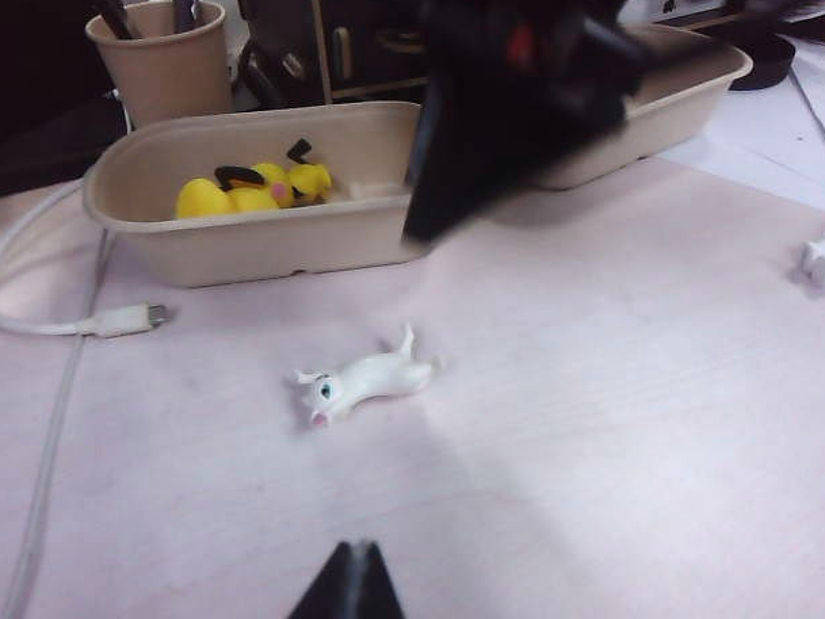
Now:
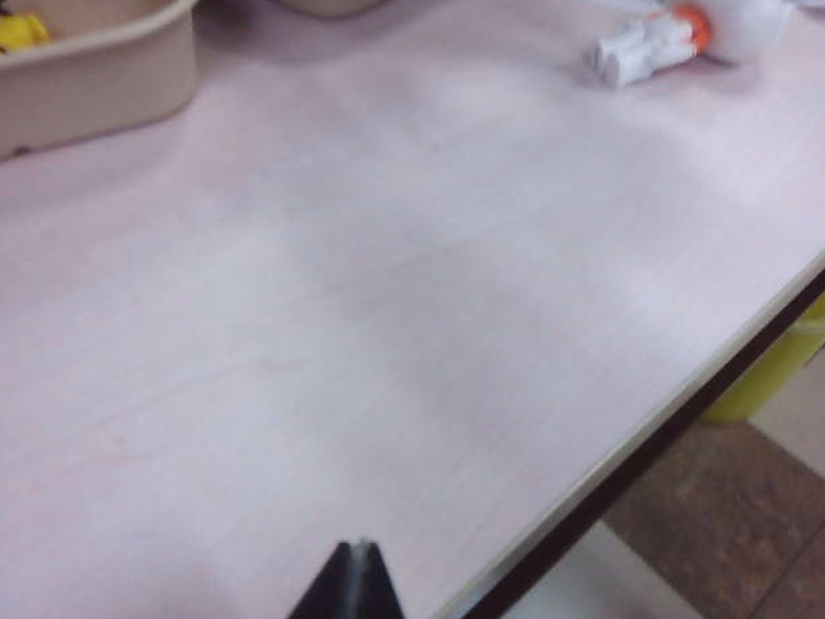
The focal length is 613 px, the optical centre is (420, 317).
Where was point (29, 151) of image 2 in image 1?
[303, 272]
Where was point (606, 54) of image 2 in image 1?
[816, 255]
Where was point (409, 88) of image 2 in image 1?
[621, 261]
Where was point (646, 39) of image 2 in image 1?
out of view
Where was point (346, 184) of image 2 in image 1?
[563, 340]
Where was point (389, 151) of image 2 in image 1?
[602, 315]
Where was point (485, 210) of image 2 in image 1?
[695, 386]
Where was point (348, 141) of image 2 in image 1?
[565, 301]
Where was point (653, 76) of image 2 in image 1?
out of view
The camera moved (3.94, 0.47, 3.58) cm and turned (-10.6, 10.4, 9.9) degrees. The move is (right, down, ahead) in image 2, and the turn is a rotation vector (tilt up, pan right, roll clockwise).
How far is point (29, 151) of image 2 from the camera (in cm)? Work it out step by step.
Same point in image 1: (303, 272)
Lens distortion: small
Corrected for the turn = (303, 272) rotated by (10.6, -10.4, -9.9) degrees = (160, 183)
Disparity in x = 160 − 29 = 131 px
Pixels from centre = 160 − 420 = -260 px
Depth = (focal length × move right − pixels from centre × move ahead) ÷ disparity = (613 × 3.94 − (-260) × 3.58) ÷ 131 = (2415.22 − (-930.8)) ÷ 131 = 3346.02 ÷ 131 = 25.5 cm
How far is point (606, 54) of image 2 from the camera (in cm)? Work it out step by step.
Same point in image 1: (816, 255)
Lens distortion: small
Corrected for the turn = (816, 255) rotated by (10.6, -10.4, -9.9) degrees = (662, 93)
Disparity in x = 662 − 606 = 56 px
Pixels from centre = 662 − 420 = 242 px
Depth = (focal length × move right − pixels from centre × move ahead) ÷ disparity = (613 × 3.94 − 242 × 3.58) ÷ 56 = (2415.22 − 866.36) ÷ 56 = 1548.86 ÷ 56 = 27.7 cm
